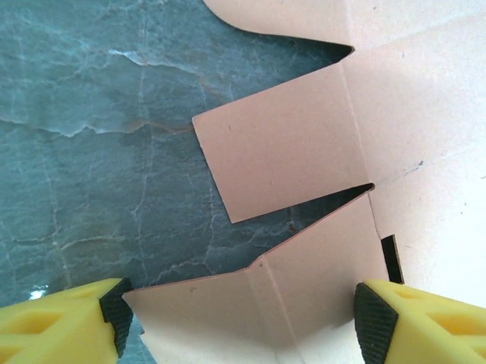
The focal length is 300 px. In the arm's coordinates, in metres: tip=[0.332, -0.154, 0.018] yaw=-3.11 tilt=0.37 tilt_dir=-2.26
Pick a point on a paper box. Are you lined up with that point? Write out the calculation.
Paper box: at (390, 117)
Going straight down, the gripper lands at: (243, 293)
Offset right in the picture ≈ 0.048 m
Offset up in the picture ≈ 0.054 m
Picture right, in the arm's axes = (cos(yaw), sin(yaw)) = (cos(-3.11), sin(-3.11)) = (-1.000, -0.032)
Picture up, in the arm's axes = (-sin(yaw), cos(yaw)) = (0.032, -1.000)
Move = offset right * picture right + offset up * picture up = 0.048 * (-1.000, -0.032) + 0.054 * (0.032, -1.000) = (-0.046, -0.056) m
Target = tip + move = (0.332, -0.154) + (-0.046, -0.056) = (0.286, -0.210) m
Length of the move = sqrt((-0.046)^2 + (-0.056)^2) = 0.072 m
Lined up (within 0.02 m)? 0.072 >= 0.02, so no
